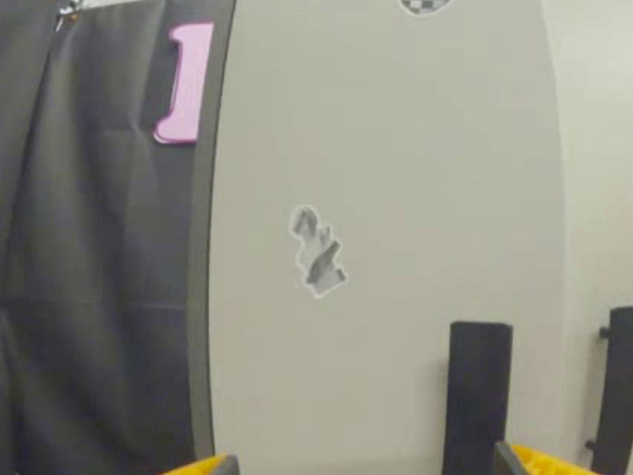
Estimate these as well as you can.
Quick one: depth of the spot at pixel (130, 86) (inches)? about 41.3 in
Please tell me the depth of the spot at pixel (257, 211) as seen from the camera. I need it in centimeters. about 35.7 cm
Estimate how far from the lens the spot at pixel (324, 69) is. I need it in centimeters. about 33.6 cm
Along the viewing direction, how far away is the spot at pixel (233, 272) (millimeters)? about 365 mm
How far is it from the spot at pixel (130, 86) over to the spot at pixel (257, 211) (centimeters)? about 89.3 cm
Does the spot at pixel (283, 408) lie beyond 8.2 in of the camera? yes
